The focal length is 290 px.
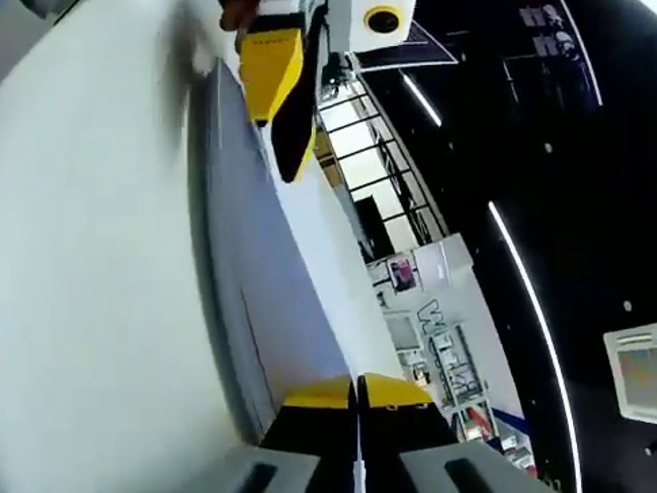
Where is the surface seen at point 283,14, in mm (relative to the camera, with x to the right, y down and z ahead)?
(-25, -114, 105)

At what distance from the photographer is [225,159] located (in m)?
0.123

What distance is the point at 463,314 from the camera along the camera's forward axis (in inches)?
187.70

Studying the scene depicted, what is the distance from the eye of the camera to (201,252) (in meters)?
0.113

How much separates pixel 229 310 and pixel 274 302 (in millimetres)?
27

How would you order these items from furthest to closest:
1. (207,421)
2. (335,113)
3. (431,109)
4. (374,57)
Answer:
(335,113) > (431,109) > (374,57) > (207,421)

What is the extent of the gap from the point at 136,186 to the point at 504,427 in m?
5.910

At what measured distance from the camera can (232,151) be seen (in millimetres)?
130

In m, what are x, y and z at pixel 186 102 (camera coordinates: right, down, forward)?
(-0.083, -0.082, 0.134)

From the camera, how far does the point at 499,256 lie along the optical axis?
403.0 cm

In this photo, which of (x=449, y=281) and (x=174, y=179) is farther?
(x=449, y=281)

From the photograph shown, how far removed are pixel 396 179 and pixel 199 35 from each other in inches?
230.95

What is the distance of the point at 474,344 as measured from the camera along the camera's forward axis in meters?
4.527

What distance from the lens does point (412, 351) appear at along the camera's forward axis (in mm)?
2022

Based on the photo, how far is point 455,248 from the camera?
16.949 ft

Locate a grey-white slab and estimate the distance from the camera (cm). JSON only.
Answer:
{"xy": [240, 258], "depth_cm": 11.1}

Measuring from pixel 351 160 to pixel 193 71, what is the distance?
19.873 ft

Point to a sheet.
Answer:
(91, 271)

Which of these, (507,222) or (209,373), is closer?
(209,373)
